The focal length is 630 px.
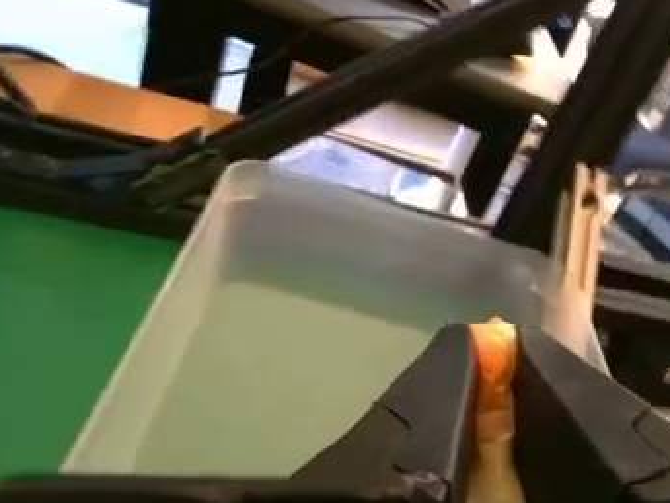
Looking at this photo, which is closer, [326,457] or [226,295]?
[326,457]

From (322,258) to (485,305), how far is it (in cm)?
9.5

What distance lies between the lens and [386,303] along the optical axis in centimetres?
34.5

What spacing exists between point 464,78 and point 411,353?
343 mm

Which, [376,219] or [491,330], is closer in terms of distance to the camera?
[491,330]

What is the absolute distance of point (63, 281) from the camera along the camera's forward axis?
309mm

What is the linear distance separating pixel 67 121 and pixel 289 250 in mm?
154

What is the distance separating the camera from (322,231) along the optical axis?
12.88 inches

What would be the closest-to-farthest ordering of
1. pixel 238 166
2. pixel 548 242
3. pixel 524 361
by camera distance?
pixel 524 361 < pixel 238 166 < pixel 548 242

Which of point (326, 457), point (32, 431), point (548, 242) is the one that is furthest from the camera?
point (548, 242)

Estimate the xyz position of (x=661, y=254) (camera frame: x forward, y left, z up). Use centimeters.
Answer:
(221.1, -121.7, -1.1)

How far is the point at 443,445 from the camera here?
0.064 metres

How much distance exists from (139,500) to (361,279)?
30.6 centimetres

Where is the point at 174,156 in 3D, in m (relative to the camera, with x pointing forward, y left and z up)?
(0.329, 0.079, 0.047)

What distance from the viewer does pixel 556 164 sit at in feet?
1.112

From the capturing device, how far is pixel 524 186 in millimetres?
353

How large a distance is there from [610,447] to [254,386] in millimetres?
237

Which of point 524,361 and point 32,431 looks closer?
point 524,361

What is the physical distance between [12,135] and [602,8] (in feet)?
1.049

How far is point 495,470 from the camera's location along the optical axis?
0.089 metres

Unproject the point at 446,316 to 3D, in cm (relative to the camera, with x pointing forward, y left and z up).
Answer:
(34.8, -6.3, -3.6)

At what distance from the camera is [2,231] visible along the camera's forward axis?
32.4 cm

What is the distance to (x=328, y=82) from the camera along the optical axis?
1.019 feet
